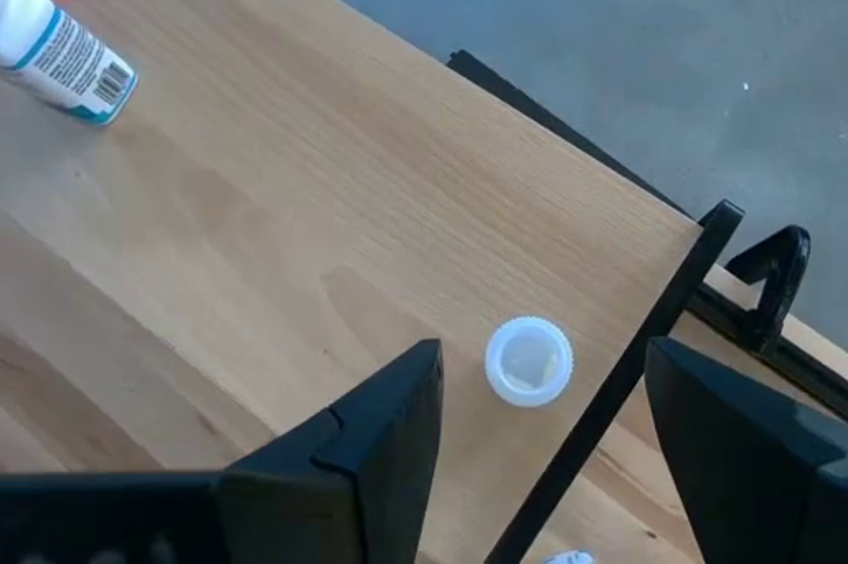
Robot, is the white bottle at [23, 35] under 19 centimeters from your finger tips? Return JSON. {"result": false}
